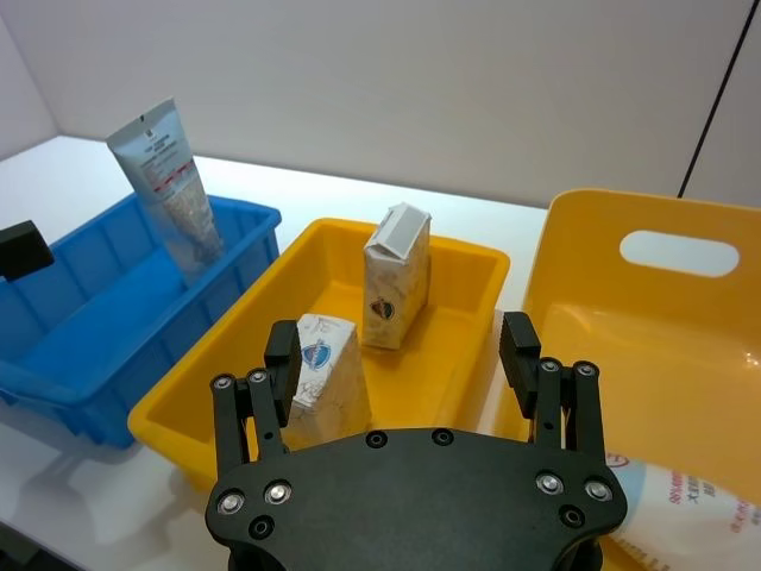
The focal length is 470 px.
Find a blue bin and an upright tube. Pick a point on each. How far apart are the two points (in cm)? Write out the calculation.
Blue bin: pixel (73, 321), depth ≈ 44.1 cm
Upright tube: pixel (167, 180), depth ≈ 35.1 cm
Offset in the image plane ≈ 17.4 cm
Depth offset = 44.1 - 35.1 = 9.0 cm
Distance = sqrt(offset in the image plane^2 + depth offset^2) = sqrt(17.4^2 + 9.0^2) = 19.6 cm
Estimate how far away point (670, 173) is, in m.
0.476
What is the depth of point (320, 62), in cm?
53.6
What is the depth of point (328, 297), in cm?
44.6
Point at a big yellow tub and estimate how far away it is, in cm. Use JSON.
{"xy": [576, 274], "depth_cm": 39.9}
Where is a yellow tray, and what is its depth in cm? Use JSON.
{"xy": [464, 292], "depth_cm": 40.4}
